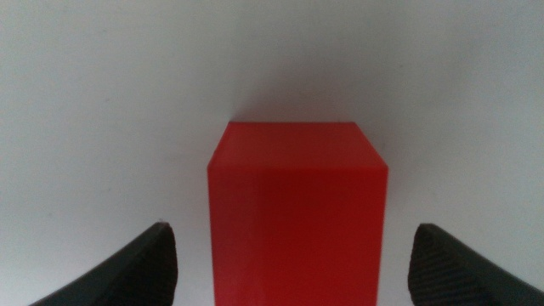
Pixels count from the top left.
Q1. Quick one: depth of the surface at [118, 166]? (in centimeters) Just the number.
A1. 16

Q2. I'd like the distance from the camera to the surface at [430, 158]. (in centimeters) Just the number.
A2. 16

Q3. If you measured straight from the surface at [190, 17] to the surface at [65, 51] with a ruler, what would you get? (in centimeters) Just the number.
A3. 5

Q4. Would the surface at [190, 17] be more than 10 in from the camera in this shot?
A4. no

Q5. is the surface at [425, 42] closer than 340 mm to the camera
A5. yes

